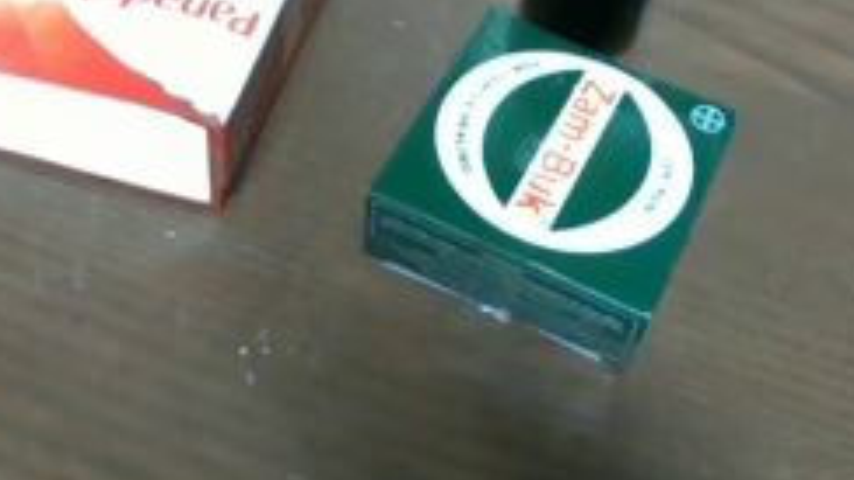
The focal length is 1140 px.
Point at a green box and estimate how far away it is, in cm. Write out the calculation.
Pixel: (533, 197)
Edges: (414, 125), (684, 242)
Span in the image = sqrt((684 - 414)^2 + (242 - 125)^2) = 294 px
Physical span ≈ 6.2 cm
Distance = focal length * physical span / span in the image = 1140 * 6.2 / 294 = 24.0 cm
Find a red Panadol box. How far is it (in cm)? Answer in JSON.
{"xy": [99, 22], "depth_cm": 23.4}
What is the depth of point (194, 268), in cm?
23.8
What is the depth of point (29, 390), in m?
0.215
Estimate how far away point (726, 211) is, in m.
0.274
